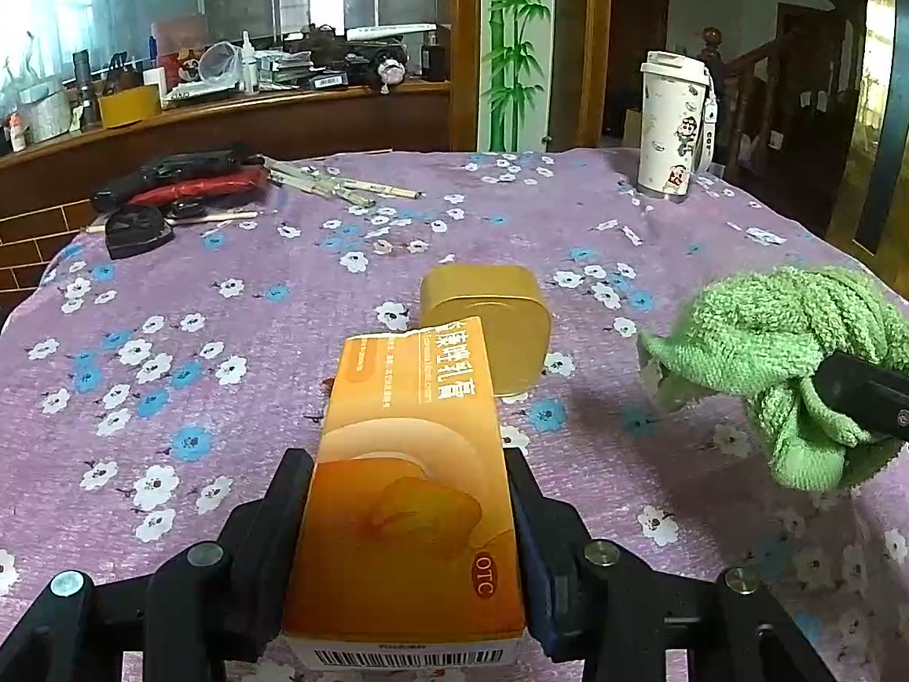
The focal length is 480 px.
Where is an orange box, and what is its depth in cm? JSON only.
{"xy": [405, 562], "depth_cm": 8.8}
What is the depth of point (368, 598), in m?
0.082
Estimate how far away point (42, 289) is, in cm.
33.9
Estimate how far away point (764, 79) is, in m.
2.191
